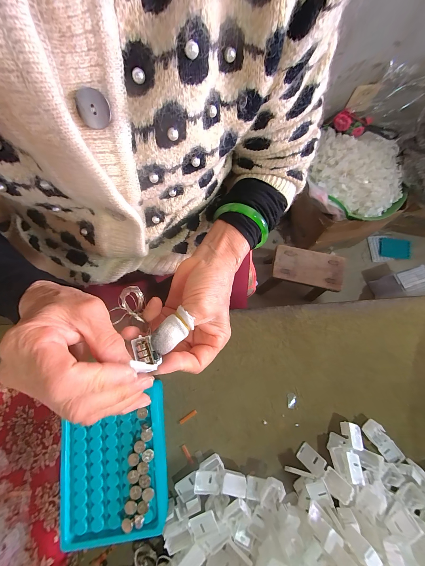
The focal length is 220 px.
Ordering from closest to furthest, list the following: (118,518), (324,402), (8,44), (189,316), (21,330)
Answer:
(8,44) < (21,330) < (189,316) < (118,518) < (324,402)

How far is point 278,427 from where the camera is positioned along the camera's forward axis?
26.3 cm

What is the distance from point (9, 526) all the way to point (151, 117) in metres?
0.411

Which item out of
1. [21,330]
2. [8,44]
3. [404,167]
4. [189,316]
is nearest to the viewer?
[8,44]

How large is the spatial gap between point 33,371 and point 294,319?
0.871 feet

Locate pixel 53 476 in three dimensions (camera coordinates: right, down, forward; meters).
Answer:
(-0.172, 0.209, 0.239)

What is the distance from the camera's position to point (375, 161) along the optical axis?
2.365 feet

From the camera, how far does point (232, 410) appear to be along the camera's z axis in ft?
0.864

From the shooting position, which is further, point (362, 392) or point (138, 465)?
point (362, 392)

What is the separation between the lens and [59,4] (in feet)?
0.345

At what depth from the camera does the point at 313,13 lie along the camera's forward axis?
0.466ft

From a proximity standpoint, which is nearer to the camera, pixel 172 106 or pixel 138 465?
pixel 172 106

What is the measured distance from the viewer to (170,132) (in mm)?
158

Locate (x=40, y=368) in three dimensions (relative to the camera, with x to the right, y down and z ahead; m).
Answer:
(-0.094, 0.047, 0.121)

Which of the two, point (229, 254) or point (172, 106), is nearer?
point (172, 106)

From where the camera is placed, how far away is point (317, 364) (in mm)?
277

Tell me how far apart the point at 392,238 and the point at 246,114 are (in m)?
1.173

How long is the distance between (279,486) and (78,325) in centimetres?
25.1

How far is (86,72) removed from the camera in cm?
13.3

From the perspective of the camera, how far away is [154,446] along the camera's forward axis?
0.230 metres

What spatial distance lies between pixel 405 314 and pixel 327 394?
0.149 metres

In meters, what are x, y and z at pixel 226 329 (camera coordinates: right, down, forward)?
(0.013, 0.045, 0.216)

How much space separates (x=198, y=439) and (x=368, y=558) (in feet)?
0.553
